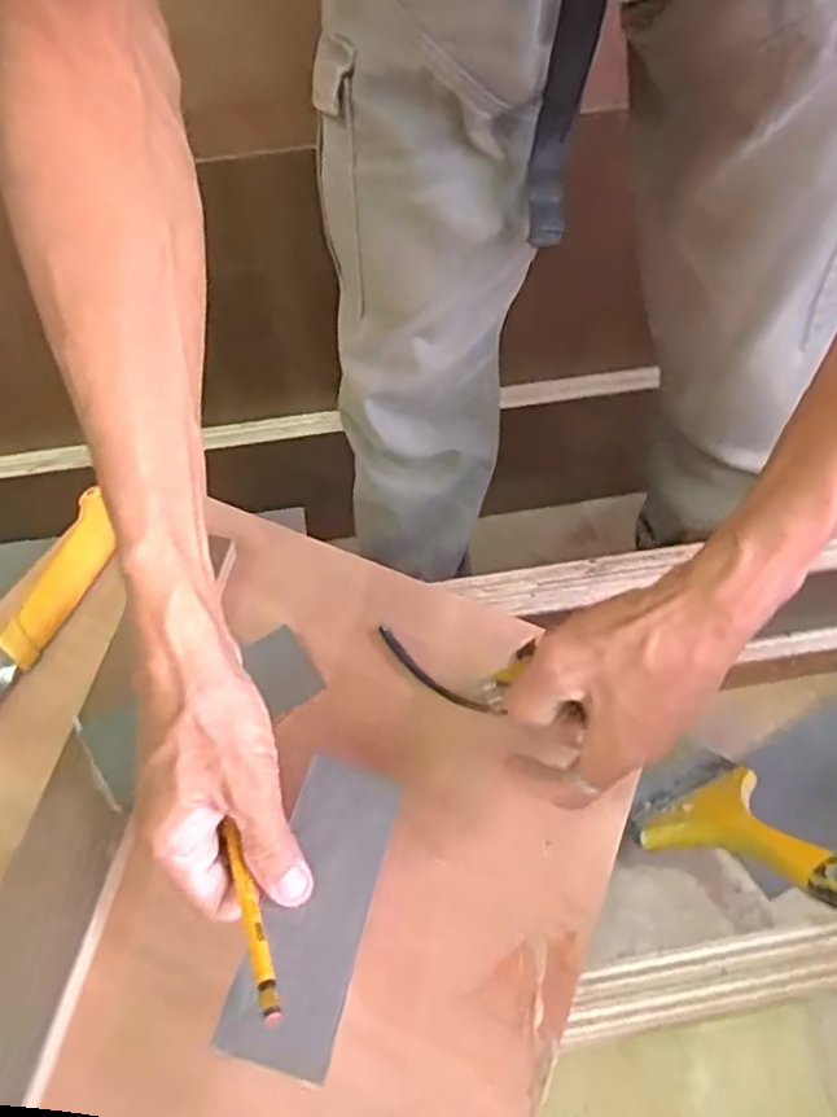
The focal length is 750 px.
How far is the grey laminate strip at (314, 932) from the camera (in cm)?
34.2
